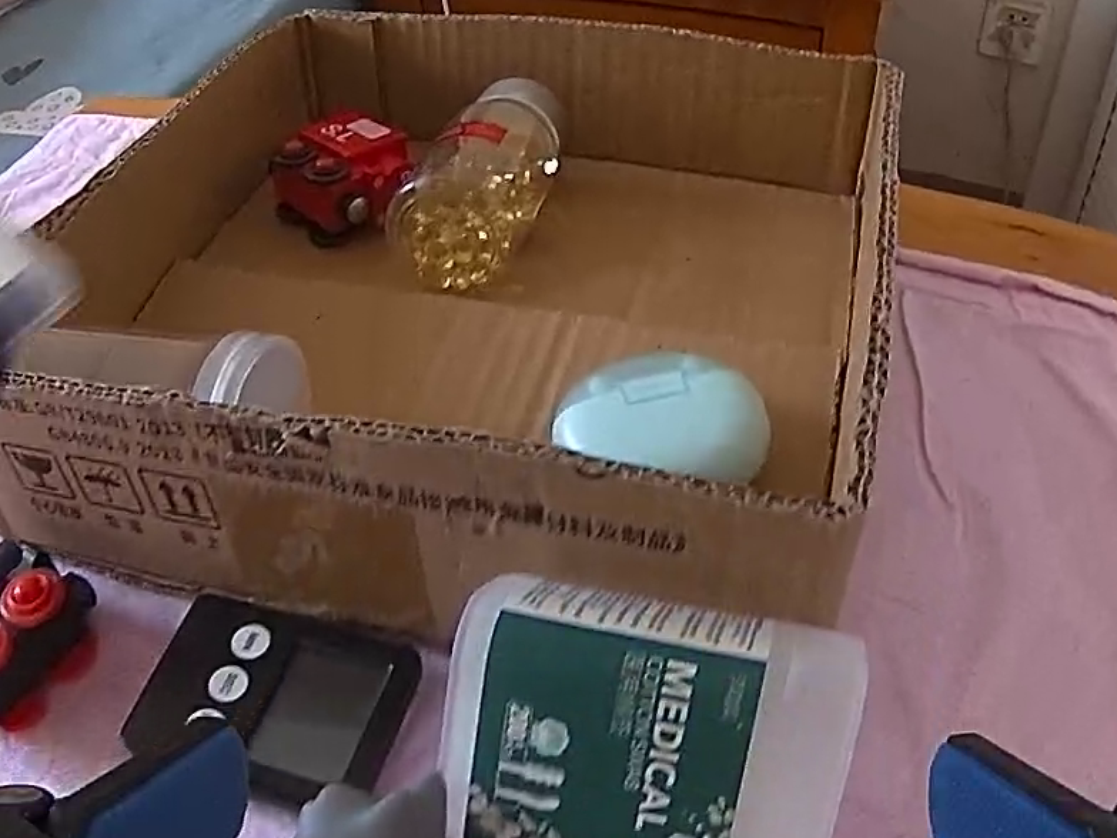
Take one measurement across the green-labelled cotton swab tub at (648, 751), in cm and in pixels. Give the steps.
Physical span ~ 8.2 cm
Edges: (445, 721), (842, 791)
Apparent span = sqrt((842 - 445)**2 + (791 - 721)**2) = 403 px
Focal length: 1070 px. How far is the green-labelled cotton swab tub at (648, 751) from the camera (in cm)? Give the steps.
Distance from the camera = focal length * physical span / apparent span = 1070 * 8.2 / 403 = 21.8 cm
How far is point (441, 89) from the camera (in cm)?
42.7
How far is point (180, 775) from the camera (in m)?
0.113
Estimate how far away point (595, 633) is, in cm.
21.2
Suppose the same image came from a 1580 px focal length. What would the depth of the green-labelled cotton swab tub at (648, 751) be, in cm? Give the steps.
Distance from the camera = focal length * physical span / apparent span = 1580 * 8.2 / 403 = 32.1 cm
